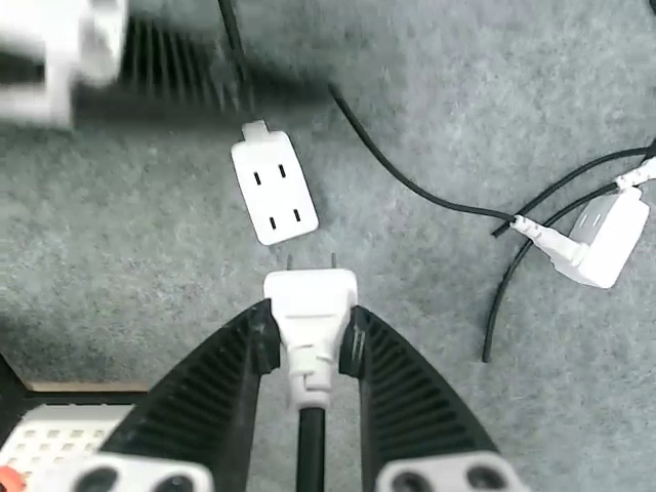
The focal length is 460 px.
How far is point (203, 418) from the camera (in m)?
0.086
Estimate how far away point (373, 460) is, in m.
0.078
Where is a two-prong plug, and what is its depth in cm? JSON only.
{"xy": [310, 297], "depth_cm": 12.0}
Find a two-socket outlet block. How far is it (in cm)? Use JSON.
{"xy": [274, 191], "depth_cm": 21.7}
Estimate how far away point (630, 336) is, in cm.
28.9
